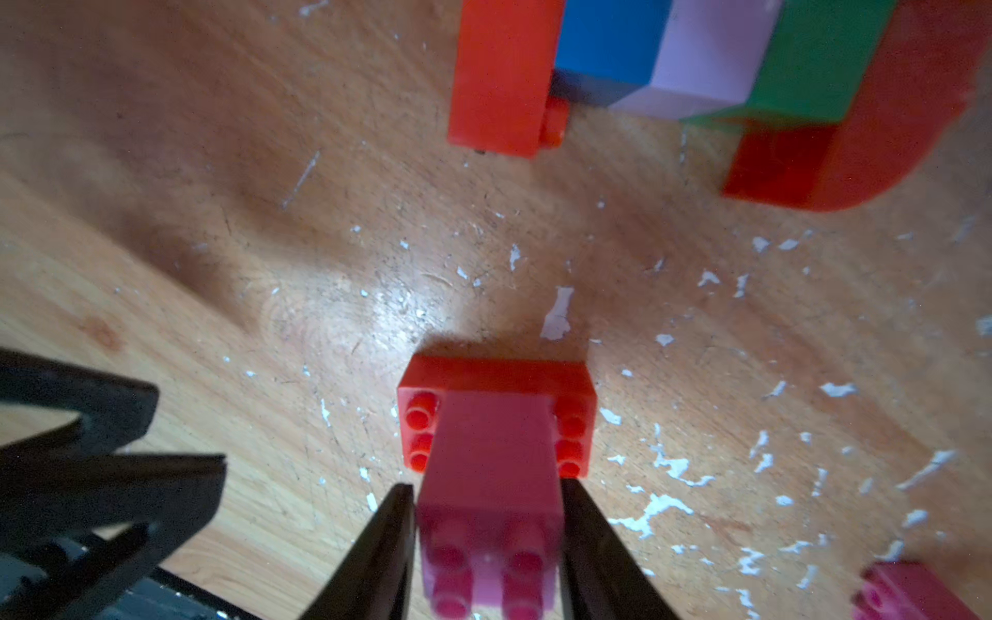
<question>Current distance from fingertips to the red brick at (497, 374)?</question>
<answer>3.7 cm</answer>
